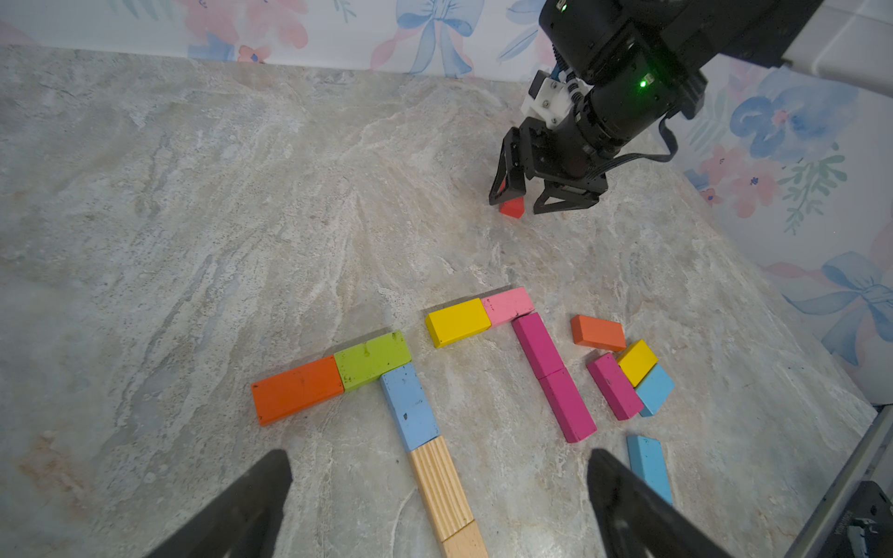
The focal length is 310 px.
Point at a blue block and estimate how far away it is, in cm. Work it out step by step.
Position in the image: (404, 394)
Edge pixels: (391, 414), (427, 400)
Apparent span = sqrt((427 - 391)^2 + (414 - 400)^2) = 39 px
Actual span ≈ 2.9 cm
Depth = focal length * actual span / apparent span = 310 * 2.9 / 39 = 23.1 cm
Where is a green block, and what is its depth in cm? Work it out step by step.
Position in the image: (370, 359)
Edge pixels: (339, 373), (407, 347)
Apparent span = sqrt((407 - 339)^2 + (373 - 347)^2) = 73 px
Actual span ≈ 5.7 cm
Depth = focal length * actual span / apparent span = 310 * 5.7 / 73 = 24.2 cm
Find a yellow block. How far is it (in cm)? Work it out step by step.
Position in the image: (460, 320)
Edge pixels: (429, 332), (485, 311)
Apparent span = sqrt((485 - 429)^2 + (332 - 311)^2) = 60 px
Actual span ≈ 6.0 cm
Depth = focal length * actual span / apparent span = 310 * 6.0 / 60 = 31.0 cm
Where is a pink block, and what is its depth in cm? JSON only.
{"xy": [615, 386], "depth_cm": 31.7}
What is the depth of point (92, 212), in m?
0.257
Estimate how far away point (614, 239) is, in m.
0.446
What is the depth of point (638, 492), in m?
0.073
